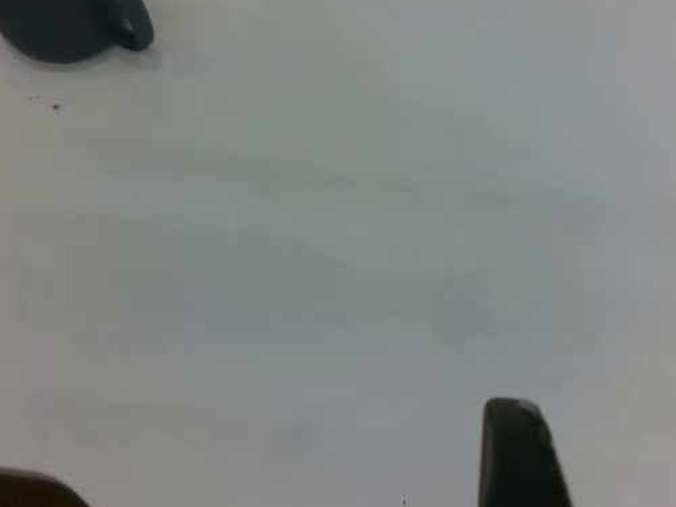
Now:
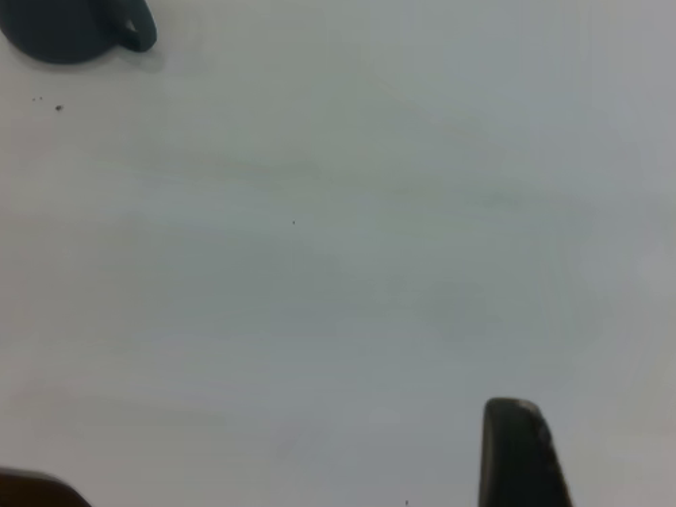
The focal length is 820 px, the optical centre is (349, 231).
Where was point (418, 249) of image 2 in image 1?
[416, 248]
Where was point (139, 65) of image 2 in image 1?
[137, 64]
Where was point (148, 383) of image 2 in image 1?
[146, 383]
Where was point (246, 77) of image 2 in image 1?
[244, 76]
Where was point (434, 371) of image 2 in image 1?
[433, 370]
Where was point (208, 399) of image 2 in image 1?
[206, 399]
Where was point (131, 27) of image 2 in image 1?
[128, 26]
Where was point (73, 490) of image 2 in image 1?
[71, 490]
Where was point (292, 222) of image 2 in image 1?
[290, 221]
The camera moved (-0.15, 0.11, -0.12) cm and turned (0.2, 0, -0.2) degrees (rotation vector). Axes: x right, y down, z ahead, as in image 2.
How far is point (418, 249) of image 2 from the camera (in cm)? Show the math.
Match in image 1: (416, 248)
Lens distortion: small
With the camera's turn undone = (416, 248) rotated by (-0.2, 0, 0.2) degrees = (416, 251)
Disparity in x = 416 − 418 = -2 px, too small to triangulate
Depth ≈ 51.9 cm
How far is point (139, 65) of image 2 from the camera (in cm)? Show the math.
Match in image 1: (137, 64)
Lens distortion: small
With the camera's turn undone = (137, 64) rotated by (-0.2, 0, 0.2) degrees = (138, 66)
Disparity in x = 138 − 139 = -1 px, too small to triangulate
Depth ≈ 58.8 cm
